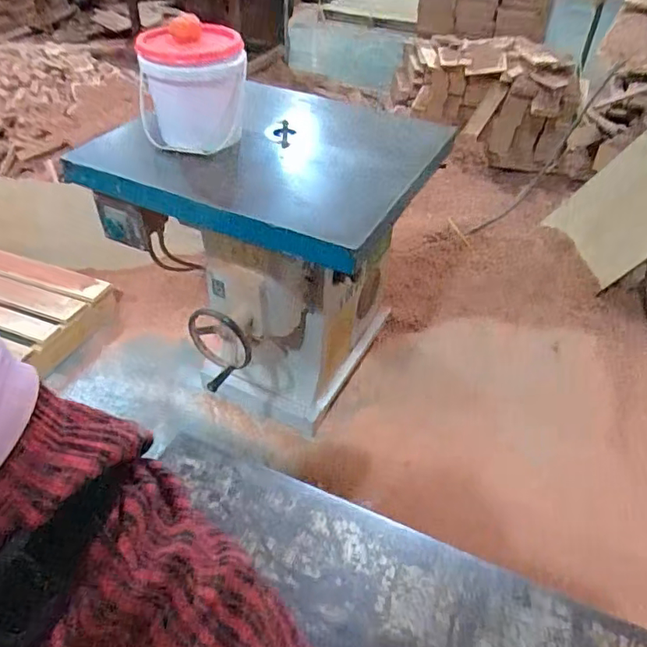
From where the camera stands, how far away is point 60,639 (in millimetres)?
199

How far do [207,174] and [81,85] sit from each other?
1.599 metres

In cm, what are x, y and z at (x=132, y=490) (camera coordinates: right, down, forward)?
(-7.9, 6.9, 22.5)

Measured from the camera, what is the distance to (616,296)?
2.061 meters

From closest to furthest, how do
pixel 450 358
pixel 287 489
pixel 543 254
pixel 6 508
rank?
pixel 6 508 < pixel 287 489 < pixel 450 358 < pixel 543 254

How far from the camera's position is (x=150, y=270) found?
195.7 cm

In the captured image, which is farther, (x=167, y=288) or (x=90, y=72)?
(x=90, y=72)

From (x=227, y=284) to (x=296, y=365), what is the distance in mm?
435

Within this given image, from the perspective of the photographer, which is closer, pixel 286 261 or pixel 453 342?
pixel 286 261

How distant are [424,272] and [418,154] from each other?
0.972 meters

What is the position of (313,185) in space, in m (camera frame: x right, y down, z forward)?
(-0.020, -0.285, 1.117)

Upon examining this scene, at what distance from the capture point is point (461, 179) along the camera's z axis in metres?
2.626

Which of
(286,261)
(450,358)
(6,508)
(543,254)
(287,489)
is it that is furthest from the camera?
(543,254)

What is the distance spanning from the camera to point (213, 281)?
4.034 feet

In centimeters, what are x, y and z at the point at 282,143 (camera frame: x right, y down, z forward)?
(-8.8, -38.7, 116.5)

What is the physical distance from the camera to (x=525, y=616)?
0.457 meters

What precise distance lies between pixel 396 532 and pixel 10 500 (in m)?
0.395

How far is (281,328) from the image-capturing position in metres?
1.316

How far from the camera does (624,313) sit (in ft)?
6.683

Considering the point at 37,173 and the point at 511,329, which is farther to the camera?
the point at 37,173

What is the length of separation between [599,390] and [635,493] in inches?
17.28

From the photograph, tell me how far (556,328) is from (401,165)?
48.05 inches

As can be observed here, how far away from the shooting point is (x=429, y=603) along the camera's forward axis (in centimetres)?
46.2
